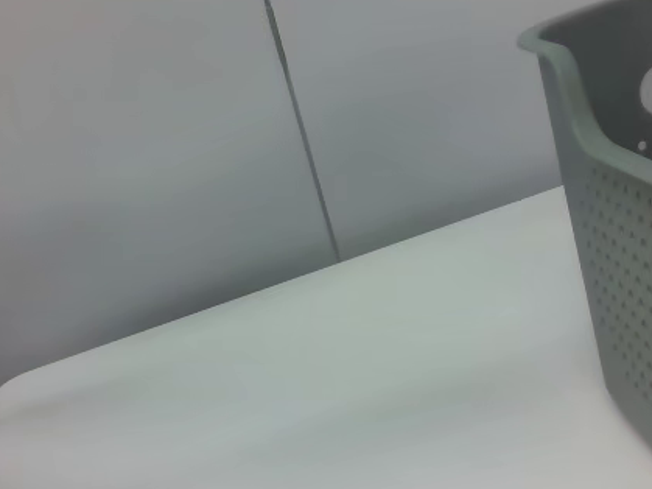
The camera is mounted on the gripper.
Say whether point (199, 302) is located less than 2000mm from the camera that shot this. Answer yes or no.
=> Yes.
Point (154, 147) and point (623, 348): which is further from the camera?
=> point (154, 147)
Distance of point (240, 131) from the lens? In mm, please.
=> 771
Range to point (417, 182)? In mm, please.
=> 819
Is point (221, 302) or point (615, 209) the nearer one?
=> point (615, 209)
